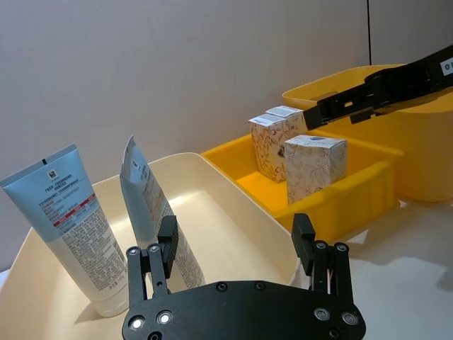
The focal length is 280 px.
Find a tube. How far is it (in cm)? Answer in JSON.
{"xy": [52, 193], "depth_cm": 24.6}
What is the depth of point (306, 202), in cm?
26.9
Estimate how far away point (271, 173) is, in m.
0.457
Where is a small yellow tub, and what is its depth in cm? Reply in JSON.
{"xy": [359, 197], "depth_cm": 29.5}
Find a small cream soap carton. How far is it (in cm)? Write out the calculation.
Pixel: (315, 159)
Opposite edges: (286, 169), (345, 169)
Span in pixels = 345 - 286 = 59 px
Actual span ~ 6.8 cm
Distance = focal length * actual span / span in pixels = 280 * 6.8 / 59 = 32.3 cm
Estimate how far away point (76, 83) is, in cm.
39.2
